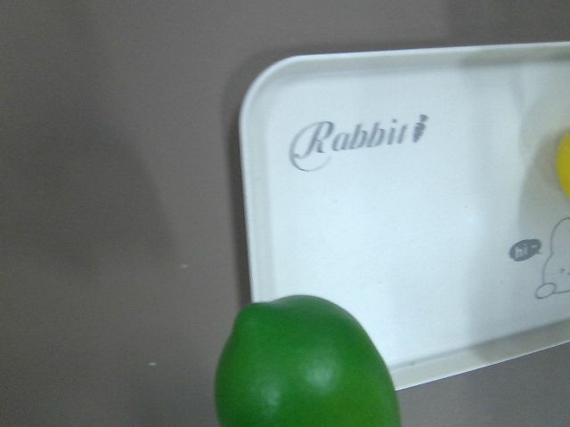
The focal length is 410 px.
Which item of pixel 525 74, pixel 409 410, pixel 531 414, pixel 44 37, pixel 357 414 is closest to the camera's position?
pixel 357 414

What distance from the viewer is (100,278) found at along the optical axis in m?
0.232

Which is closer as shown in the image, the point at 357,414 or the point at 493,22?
the point at 357,414

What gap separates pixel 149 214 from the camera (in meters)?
0.231

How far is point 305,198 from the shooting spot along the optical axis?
0.251 meters

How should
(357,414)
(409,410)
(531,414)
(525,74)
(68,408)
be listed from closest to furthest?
(357,414)
(68,408)
(525,74)
(409,410)
(531,414)

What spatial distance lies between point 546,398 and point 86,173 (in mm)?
397

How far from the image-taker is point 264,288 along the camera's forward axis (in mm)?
257

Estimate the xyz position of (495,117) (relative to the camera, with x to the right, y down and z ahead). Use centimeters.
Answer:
(13.8, -6.5, 27.3)

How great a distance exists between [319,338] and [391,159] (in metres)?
0.161

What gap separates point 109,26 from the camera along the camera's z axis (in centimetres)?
20.5

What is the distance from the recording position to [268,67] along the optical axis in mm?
226

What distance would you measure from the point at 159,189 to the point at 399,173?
0.480 feet

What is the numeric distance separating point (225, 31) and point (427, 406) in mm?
298

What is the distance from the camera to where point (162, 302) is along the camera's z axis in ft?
0.802

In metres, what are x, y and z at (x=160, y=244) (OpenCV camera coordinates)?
(-0.071, 0.016, 0.237)

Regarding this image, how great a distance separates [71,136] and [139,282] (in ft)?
0.286

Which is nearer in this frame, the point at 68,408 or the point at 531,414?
the point at 68,408

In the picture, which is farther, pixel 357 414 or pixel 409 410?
pixel 409 410

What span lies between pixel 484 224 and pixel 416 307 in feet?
0.246

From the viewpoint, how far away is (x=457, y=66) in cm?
25.6

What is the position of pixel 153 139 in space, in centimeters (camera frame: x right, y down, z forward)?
(-7.1, -4.1, 22.3)

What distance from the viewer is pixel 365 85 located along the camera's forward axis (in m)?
0.244
